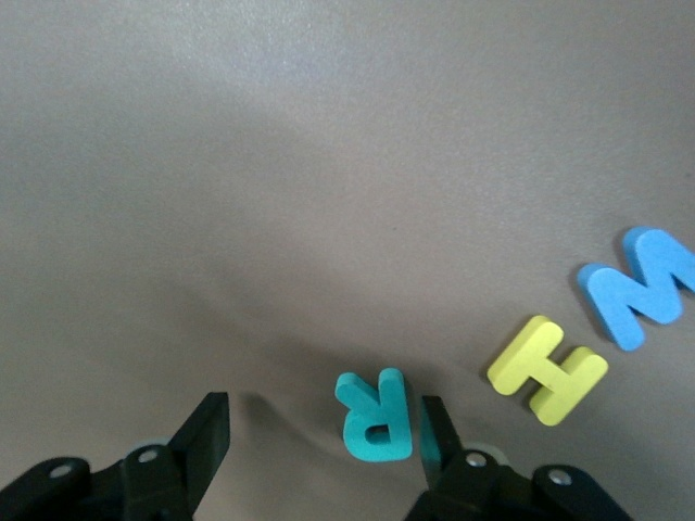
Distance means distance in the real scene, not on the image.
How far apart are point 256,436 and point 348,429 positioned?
0.039 metres

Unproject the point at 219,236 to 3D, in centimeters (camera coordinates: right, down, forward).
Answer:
(-4.8, -1.1, 15.3)

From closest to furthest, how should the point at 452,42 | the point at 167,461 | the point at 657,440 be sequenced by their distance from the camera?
1. the point at 167,461
2. the point at 452,42
3. the point at 657,440

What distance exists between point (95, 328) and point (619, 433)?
0.206 m

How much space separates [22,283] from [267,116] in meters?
0.116

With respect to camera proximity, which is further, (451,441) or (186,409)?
(186,409)

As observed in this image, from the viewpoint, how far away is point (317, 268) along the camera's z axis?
0.154 meters

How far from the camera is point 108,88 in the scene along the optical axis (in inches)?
5.75

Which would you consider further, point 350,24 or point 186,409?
point 186,409

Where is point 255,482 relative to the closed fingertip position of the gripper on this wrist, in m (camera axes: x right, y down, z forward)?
(-0.029, 0.027, 0.008)

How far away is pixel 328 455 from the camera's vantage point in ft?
0.550

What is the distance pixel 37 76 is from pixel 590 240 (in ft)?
0.663

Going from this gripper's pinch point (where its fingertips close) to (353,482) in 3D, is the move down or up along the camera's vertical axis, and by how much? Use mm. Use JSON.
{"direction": "down", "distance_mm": 26}

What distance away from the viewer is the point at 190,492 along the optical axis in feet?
0.392

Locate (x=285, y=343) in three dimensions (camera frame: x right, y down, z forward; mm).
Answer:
(-25, 30, 160)

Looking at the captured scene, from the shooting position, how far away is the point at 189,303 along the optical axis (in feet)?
0.521

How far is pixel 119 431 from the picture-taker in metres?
0.171

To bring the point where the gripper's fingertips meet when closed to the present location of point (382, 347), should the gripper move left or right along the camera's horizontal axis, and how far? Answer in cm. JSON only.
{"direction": "right", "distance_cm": 2.2}

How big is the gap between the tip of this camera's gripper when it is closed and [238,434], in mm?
36

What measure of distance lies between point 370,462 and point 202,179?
0.127m

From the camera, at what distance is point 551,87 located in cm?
13.7

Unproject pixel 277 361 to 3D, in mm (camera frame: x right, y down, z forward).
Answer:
(-28, 37, 161)

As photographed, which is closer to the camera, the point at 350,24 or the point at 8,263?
the point at 350,24

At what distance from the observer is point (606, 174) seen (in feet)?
0.464

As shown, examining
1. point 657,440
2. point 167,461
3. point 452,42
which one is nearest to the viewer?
point 167,461

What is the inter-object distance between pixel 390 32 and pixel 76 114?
113mm

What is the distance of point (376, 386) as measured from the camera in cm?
16.1
